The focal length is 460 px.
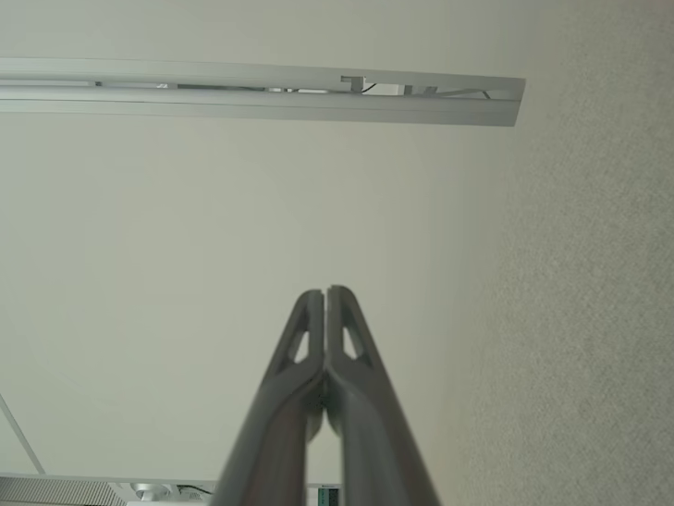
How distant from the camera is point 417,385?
100.2 cm

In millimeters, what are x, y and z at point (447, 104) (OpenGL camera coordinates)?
(159, 213, -659)

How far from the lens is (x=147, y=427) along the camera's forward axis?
3.425 ft

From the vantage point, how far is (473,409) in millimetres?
427

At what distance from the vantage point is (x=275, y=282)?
0.847m

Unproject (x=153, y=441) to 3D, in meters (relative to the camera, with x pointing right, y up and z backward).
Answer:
(-0.445, -0.456, -1.073)

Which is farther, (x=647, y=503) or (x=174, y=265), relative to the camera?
(x=174, y=265)

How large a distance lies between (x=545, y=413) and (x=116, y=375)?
2.943 feet

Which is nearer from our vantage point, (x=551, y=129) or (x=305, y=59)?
(x=551, y=129)

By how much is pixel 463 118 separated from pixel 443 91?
0.171 ft

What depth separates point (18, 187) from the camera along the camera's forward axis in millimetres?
709

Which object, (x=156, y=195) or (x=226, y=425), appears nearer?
(x=156, y=195)

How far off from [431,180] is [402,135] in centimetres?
9.0

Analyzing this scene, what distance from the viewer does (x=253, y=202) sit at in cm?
75.5

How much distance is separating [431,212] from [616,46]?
0.530m

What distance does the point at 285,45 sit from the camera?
24.99 inches

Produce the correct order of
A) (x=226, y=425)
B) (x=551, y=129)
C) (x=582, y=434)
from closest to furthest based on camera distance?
(x=582, y=434) < (x=551, y=129) < (x=226, y=425)

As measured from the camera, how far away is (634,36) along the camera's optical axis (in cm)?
22.3

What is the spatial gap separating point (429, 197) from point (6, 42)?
0.664 metres

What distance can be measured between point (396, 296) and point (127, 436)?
72.5 centimetres

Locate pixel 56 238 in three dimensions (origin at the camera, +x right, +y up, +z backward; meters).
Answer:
(-0.478, 0.025, -0.757)

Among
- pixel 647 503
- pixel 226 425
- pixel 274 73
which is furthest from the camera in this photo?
pixel 226 425

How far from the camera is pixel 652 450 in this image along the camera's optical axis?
19.7 cm
